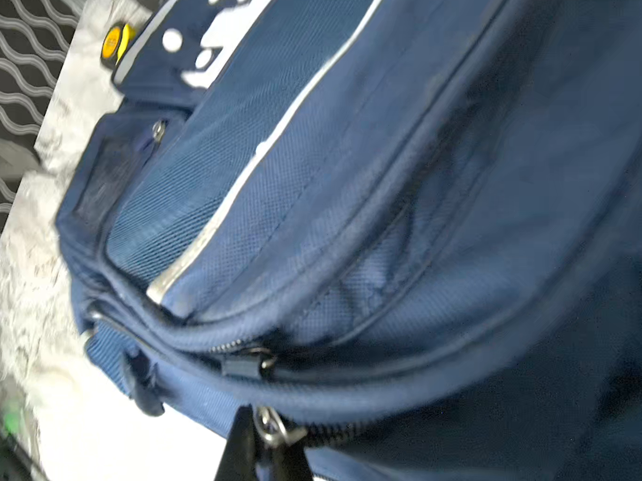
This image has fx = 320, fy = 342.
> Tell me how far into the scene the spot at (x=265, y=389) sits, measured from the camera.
About 7.7 cm.
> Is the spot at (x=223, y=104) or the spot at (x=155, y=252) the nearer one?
The spot at (x=155, y=252).
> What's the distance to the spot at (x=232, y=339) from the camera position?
About 8.7 cm.
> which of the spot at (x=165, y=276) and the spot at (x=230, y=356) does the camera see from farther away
The spot at (x=165, y=276).
